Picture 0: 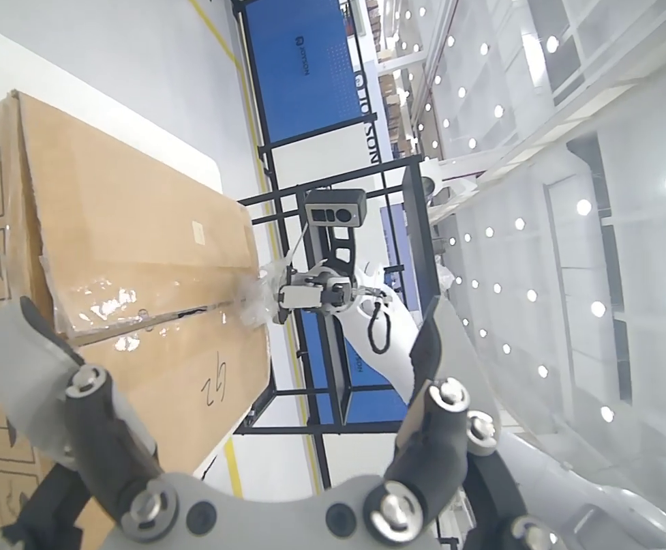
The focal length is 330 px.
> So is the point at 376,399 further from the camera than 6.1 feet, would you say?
Yep.
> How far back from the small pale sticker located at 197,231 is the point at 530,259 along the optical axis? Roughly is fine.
15 feet.
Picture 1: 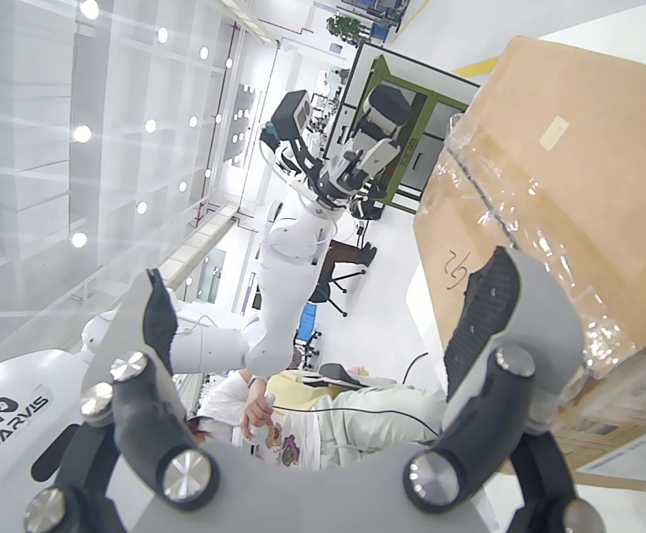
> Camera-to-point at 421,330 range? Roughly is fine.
2 feet.
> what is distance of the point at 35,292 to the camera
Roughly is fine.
14 feet.
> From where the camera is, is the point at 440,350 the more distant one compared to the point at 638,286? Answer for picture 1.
Yep.
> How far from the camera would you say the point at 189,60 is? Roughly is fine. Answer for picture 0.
6 feet.
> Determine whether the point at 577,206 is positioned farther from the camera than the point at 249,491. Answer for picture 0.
Yep.
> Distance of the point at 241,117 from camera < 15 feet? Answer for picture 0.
Yep.
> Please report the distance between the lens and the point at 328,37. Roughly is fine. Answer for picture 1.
19 feet.
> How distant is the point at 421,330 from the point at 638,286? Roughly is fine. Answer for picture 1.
2 feet.
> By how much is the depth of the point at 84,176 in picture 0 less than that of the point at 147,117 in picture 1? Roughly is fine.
16 feet.
